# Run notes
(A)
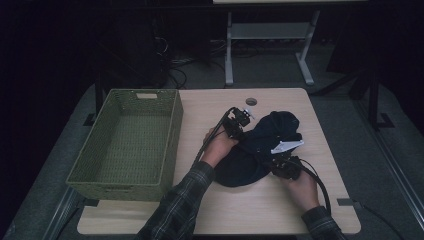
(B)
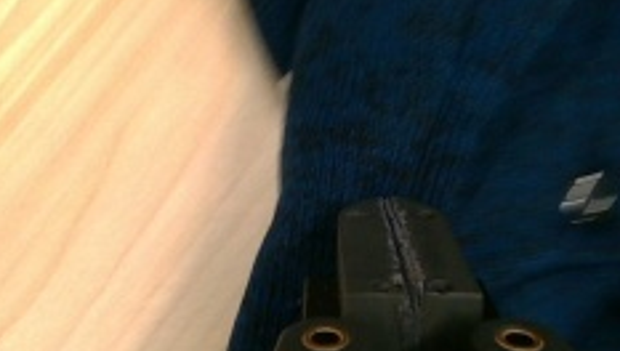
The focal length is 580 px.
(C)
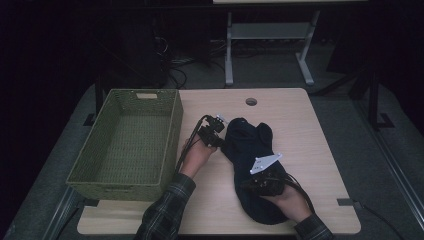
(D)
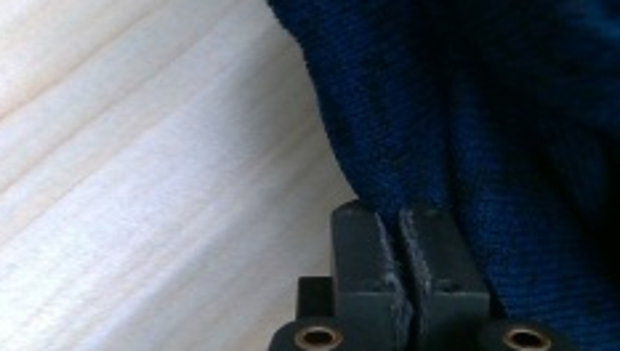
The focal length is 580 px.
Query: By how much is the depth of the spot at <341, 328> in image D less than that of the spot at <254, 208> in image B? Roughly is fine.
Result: 8 cm
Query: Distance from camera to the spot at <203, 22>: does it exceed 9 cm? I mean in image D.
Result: yes
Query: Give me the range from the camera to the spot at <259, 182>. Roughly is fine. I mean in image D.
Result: 14 cm
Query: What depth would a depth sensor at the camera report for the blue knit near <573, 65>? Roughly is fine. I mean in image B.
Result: 15 cm
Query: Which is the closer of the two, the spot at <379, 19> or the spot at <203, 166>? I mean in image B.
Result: the spot at <379, 19>
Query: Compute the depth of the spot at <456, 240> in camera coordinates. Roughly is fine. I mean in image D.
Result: 9 cm
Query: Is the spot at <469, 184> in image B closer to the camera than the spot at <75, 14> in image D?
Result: yes
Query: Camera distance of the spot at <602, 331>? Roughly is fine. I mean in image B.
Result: 14 cm
